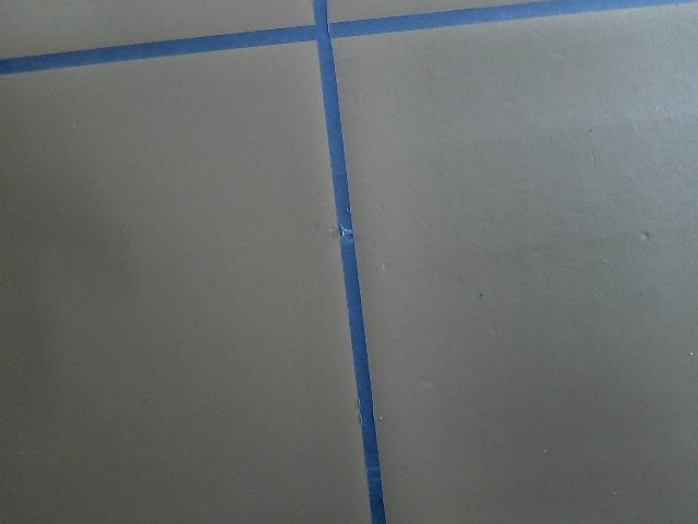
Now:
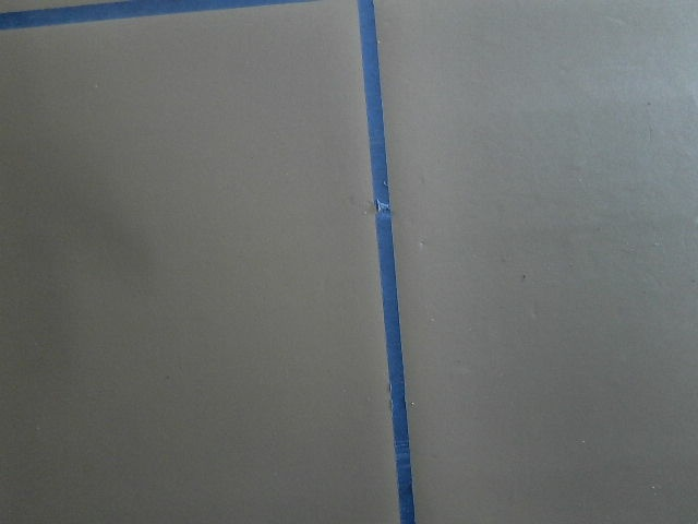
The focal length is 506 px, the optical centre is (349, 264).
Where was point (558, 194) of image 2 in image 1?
[510, 217]
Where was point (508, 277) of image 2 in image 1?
[467, 295]
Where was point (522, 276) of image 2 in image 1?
[480, 294]
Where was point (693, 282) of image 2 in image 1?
[641, 295]
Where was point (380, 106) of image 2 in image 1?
[340, 139]
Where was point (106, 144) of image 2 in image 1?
[84, 180]
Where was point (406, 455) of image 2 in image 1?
[376, 469]
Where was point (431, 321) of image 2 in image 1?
[395, 339]
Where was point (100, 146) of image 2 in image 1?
[79, 182]
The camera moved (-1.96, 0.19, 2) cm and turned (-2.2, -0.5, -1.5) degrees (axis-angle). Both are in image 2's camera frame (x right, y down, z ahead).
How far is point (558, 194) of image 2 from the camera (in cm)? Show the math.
In image 1: (510, 217)
Lens distortion: small
Corrected for the turn = (510, 217) rotated by (2.2, 0.5, 1.5) degrees = (517, 201)
Disparity in x = 517 - 558 = -41 px
Pixels from centre = 517 - 349 = 168 px
Depth = (focal length * move right - pixels from centre * move ahead) / disparity = (506 * (-1.96) - 168 * 2) / (-41) = (-991.76 - 336) / (-41) = -1327.76 / (-41) = 32.4 cm
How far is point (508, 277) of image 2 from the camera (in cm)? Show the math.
In image 1: (467, 295)
Lens distortion: small
Corrected for the turn = (467, 295) rotated by (2.2, 0.5, 1.5) degrees = (471, 279)
Disparity in x = 471 - 508 = -37 px
Pixels from centre = 471 - 349 = 122 px
Depth = (focal length * move right - pixels from centre * move ahead) / disparity = (506 * (-1.96) - 122 * 2) / (-37) = (-991.76 - 244) / (-37) = -1235.76 / (-37) = 33.4 cm
